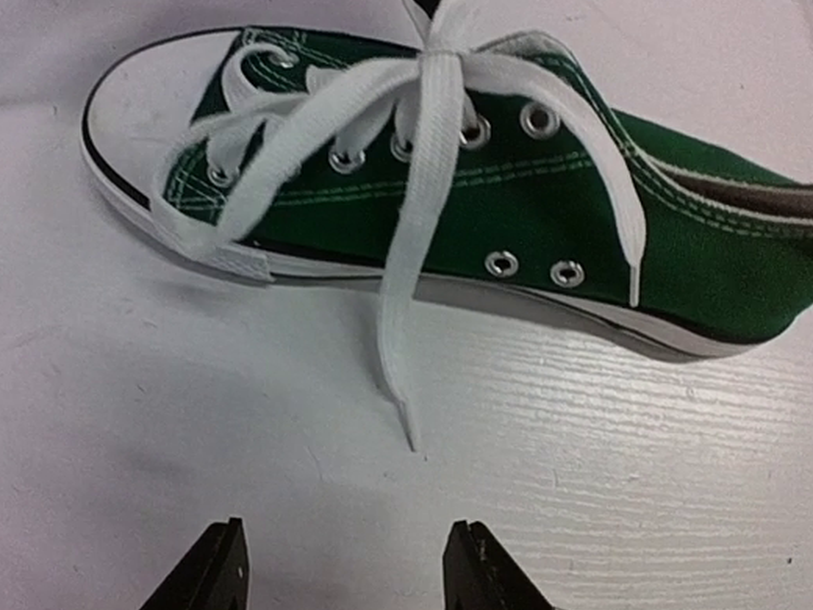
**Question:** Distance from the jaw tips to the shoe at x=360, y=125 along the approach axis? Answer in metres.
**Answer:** 0.073 metres.

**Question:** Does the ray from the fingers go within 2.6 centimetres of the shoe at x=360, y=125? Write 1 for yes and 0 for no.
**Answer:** 0

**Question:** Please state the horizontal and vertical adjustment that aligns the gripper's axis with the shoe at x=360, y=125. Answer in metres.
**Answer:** Right by 0.001 metres, up by 0.064 metres.

